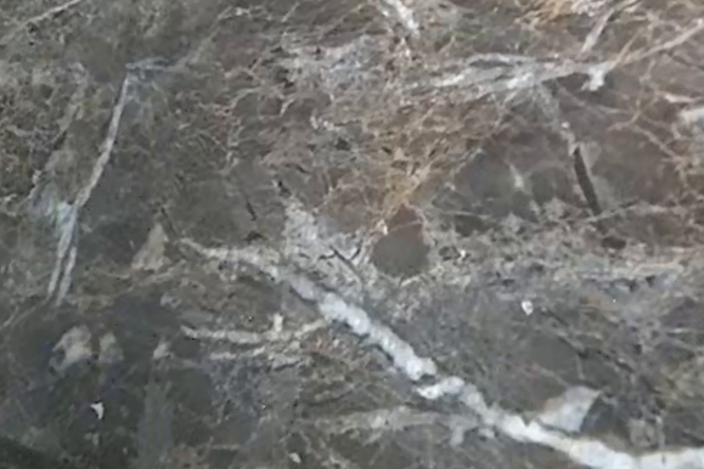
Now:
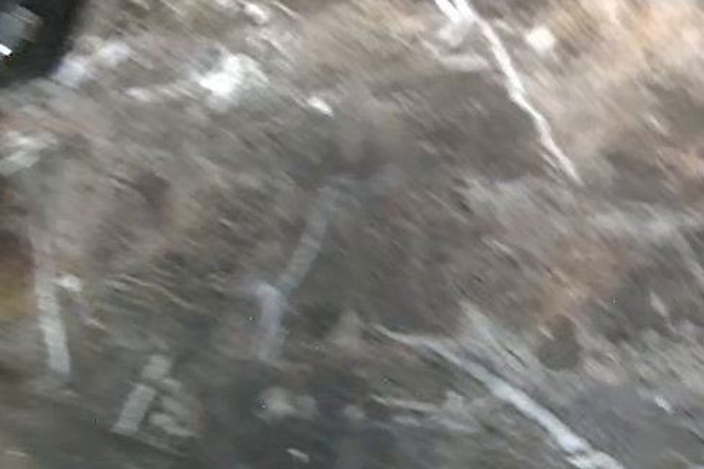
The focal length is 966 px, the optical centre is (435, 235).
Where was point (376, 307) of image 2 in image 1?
[185, 218]
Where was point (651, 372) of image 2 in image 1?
[512, 268]
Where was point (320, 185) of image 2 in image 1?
[120, 73]
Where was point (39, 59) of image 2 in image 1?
out of view
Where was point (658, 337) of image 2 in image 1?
[520, 223]
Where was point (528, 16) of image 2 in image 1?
out of view
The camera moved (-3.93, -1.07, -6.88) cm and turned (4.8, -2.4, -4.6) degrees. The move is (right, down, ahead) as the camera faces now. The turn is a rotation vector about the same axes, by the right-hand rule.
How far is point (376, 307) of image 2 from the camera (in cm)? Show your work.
Same point in image 1: (185, 218)
Lens distortion: small
Corrected for the turn = (185, 218) rotated by (-4.8, 2.4, 4.6) degrees = (226, 280)
Parallax in x = 226 − 376 = -150 px
Pixels from centre = 226 − 435 = -209 px
Depth = (focal length × move right − pixels from centre × move ahead) ÷ parallax = (966 × (-3.93) − (-209) × (-6.88)) ÷ (-150) = (-3796.38 − 1437.92) ÷ (-150) = -5234.3 ÷ (-150) = 34.9 cm
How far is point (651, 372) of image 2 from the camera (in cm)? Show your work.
Same point in image 1: (512, 268)
Lens distortion: small, but non-square pixels can throw off triangulation
Estimated depth ≈ 29.0 cm
